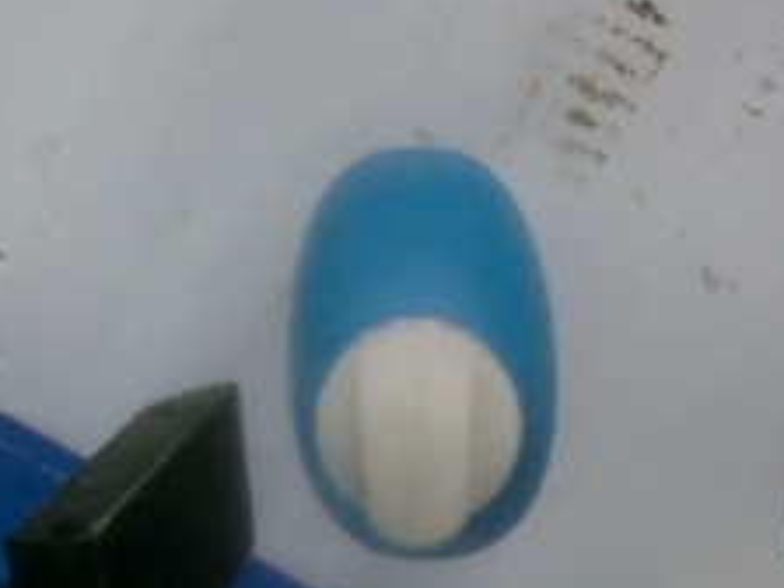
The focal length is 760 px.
With respect to the white cap at (418, 428), what is the relative position of the blue bottle at (421, 320) along the camera's left/right, up/down and forward/back axes? Measure in m. 0.000 m to the right, 0.017 m up and 0.010 m forward
Is the white cap at (418, 428) less than 0.08 m wide? True or false? true
